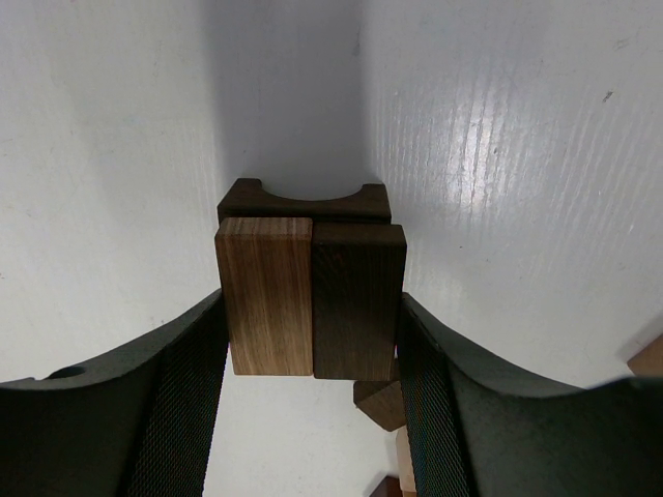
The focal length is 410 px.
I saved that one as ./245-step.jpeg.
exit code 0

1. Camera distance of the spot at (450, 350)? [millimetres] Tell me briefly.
91 mm from the camera.
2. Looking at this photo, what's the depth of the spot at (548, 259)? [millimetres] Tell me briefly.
It's 172 mm away.
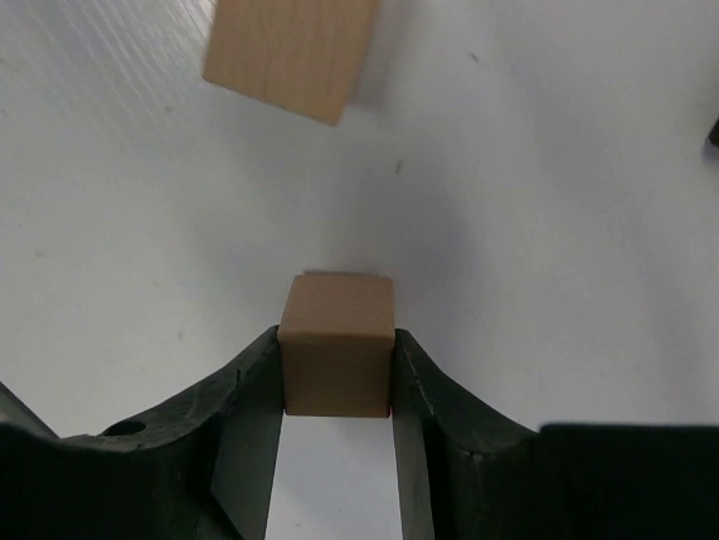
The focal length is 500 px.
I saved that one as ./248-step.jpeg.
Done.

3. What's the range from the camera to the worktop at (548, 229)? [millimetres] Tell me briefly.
Its depth is about 143 mm.
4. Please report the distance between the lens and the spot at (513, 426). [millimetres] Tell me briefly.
That's 79 mm.
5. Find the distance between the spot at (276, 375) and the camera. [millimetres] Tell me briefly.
126 mm.
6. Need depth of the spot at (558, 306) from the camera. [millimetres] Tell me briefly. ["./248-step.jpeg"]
Looks like 155 mm.
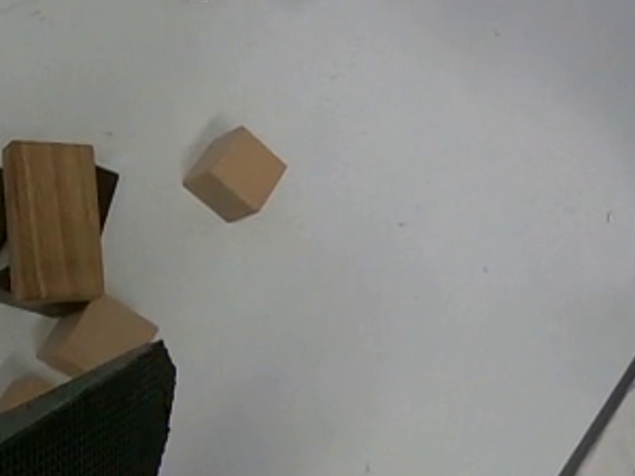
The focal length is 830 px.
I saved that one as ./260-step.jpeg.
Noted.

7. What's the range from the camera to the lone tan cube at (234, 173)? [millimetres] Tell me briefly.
Close to 387 mm.
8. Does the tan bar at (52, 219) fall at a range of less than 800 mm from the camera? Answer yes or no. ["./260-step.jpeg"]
Yes
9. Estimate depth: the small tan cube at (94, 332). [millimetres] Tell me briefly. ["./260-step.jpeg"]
Maybe 341 mm.
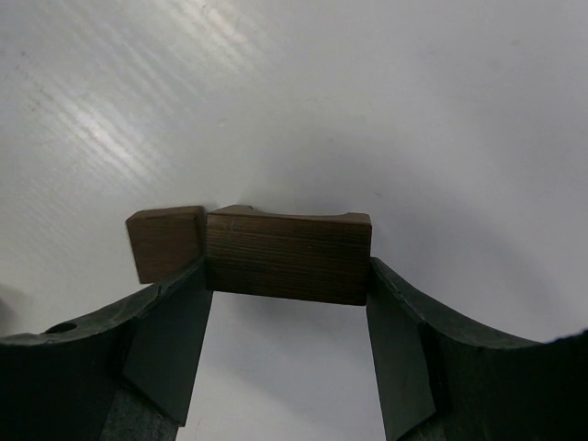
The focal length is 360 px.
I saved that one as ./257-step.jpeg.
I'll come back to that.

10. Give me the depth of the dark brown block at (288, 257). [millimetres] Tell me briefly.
Estimated at 132 mm.
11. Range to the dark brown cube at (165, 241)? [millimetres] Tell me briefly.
Around 146 mm.
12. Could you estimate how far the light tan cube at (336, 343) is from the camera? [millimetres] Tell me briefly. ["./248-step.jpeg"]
128 mm from the camera.
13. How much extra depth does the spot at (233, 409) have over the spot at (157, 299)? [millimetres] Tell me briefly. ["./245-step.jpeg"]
The spot at (233, 409) is 38 mm farther back.
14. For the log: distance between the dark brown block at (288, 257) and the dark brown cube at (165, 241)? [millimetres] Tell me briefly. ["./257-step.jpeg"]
I'd say 52 mm.
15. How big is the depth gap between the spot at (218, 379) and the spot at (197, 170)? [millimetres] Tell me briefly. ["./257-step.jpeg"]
Around 34 mm deeper.
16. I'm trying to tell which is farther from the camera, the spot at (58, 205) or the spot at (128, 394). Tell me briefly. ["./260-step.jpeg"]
The spot at (58, 205) lies farther out.
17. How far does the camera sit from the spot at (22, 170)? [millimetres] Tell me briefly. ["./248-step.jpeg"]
141 mm from the camera.
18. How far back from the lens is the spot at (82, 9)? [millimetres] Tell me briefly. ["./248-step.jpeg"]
Roughly 121 mm.
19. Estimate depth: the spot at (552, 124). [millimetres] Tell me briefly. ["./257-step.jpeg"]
That's 155 mm.
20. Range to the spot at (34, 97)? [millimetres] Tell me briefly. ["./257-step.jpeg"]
I'd say 141 mm.
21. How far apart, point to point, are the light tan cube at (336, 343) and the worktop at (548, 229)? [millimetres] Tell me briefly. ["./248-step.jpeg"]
roughly 70 mm
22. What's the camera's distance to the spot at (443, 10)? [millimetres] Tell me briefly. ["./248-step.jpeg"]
Close to 119 mm.
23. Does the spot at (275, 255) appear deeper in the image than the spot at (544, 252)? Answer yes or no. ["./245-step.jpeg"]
No
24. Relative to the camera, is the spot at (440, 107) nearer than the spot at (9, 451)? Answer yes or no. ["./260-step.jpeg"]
No
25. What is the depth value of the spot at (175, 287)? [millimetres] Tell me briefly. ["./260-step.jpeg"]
Roughly 394 mm.
